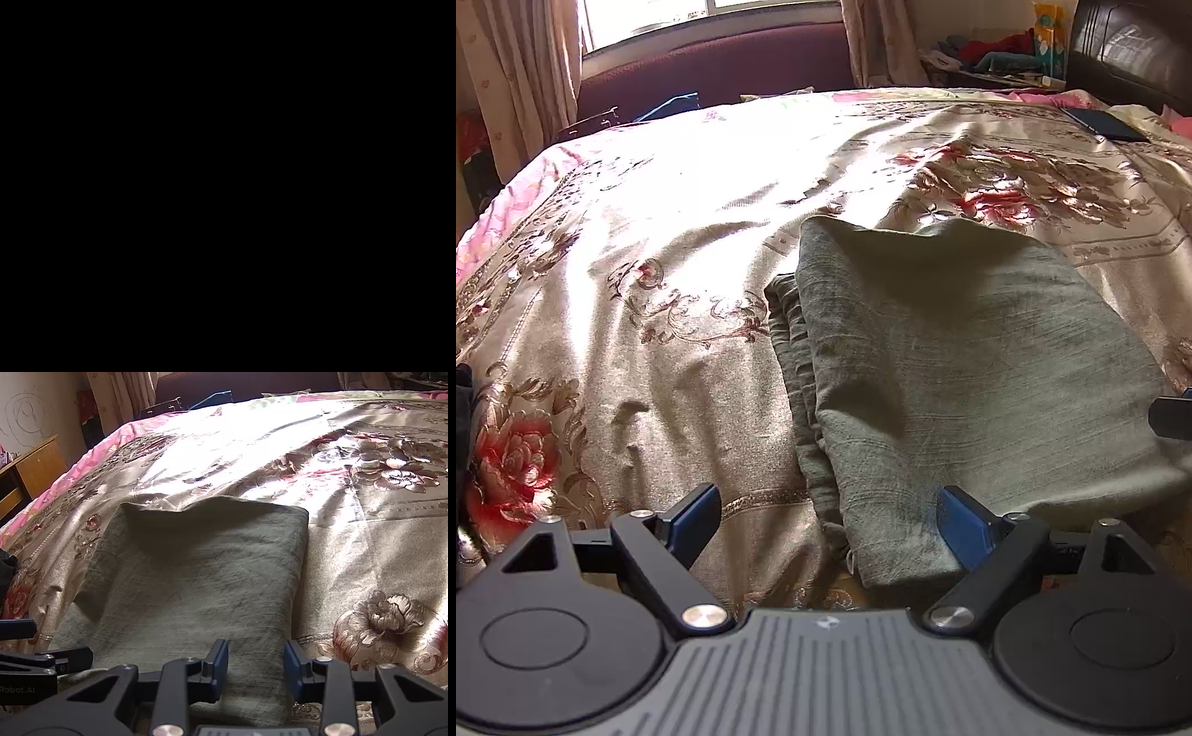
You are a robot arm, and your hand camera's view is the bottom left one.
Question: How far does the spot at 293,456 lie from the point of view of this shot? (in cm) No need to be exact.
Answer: 44

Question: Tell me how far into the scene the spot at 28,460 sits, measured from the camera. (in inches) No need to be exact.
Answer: 46

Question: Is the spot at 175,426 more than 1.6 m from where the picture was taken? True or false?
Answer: false

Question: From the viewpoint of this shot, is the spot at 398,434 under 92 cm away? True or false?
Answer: true

